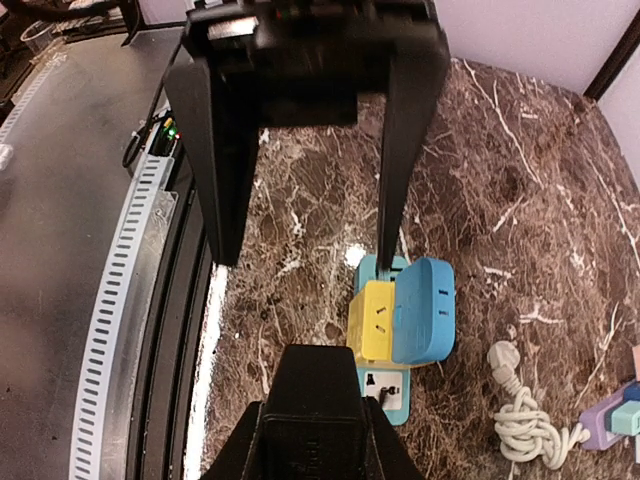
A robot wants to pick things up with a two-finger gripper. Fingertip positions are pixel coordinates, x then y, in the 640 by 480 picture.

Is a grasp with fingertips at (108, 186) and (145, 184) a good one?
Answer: No

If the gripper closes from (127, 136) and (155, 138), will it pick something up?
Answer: Yes

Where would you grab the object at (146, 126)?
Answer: [[129, 132], [157, 131]]

